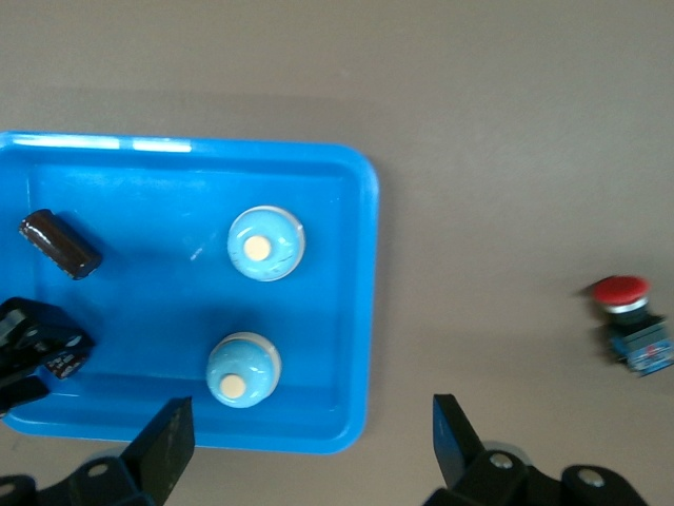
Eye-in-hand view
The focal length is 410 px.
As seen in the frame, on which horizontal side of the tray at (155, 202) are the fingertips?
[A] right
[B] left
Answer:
A
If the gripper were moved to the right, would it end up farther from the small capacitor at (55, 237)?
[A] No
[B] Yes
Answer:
B
